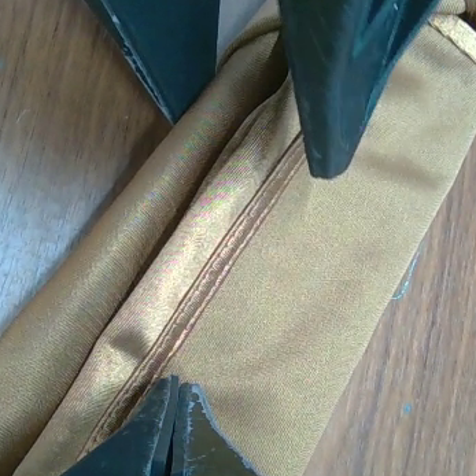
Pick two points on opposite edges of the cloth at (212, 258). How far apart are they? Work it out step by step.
Actual size ≈ 9.1 cm
Endpoints: (126, 189), (352, 370)
Size in pixels = √((352 − 126)² + (370 − 189)²) = 290 px
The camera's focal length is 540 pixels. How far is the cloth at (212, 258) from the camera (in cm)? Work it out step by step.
Distance from the camera = focal length × actual size / size in pixels = 540 × 9.1 / 290 = 16.9 cm
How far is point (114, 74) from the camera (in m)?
0.157
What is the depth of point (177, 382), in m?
0.143
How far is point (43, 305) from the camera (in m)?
0.137
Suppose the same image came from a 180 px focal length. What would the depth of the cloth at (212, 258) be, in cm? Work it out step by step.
Distance from the camera = focal length × actual size / size in pixels = 180 × 9.1 / 290 = 5.6 cm
